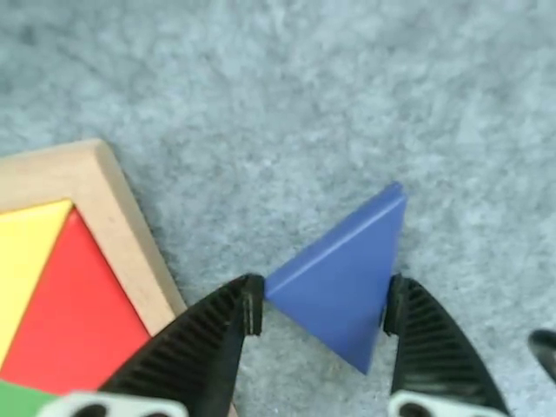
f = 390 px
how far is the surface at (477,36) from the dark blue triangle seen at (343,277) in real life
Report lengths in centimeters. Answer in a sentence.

As the crow flies, the dark blue triangle seen at (343,277) to the surface at (477,36) is 6.4 centimetres.

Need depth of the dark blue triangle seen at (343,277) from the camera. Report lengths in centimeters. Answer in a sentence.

The picture puts the dark blue triangle seen at (343,277) at a depth of 10.5 centimetres.

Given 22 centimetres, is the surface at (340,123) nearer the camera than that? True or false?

True

